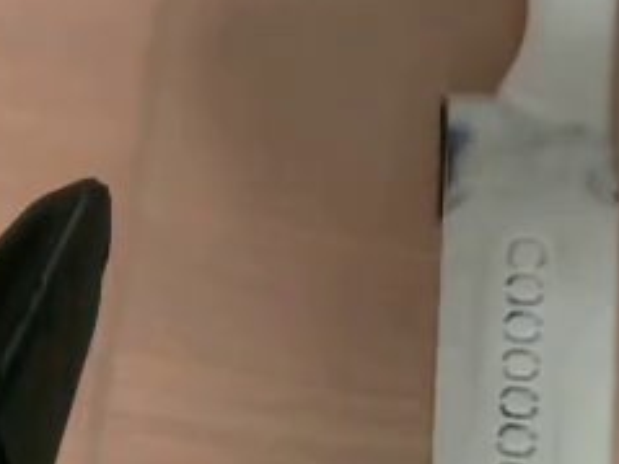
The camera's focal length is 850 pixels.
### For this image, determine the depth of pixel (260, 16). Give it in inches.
Roughly 9.9in from the viewpoint.

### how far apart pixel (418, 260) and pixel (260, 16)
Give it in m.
0.086m

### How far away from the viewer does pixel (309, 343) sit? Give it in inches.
9.1in.

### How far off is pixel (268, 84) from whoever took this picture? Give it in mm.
That's 247mm.

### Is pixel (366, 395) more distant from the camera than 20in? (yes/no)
No

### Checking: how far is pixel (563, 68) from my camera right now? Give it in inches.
Around 8.6in.

